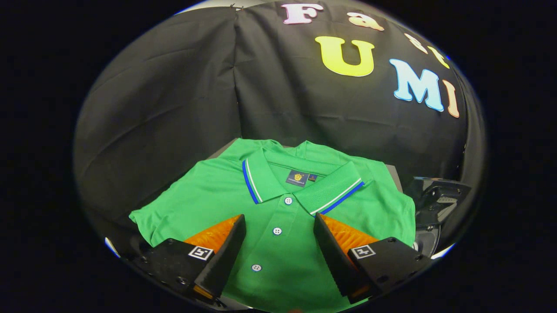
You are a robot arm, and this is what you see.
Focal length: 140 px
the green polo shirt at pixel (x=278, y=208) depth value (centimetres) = 15.7
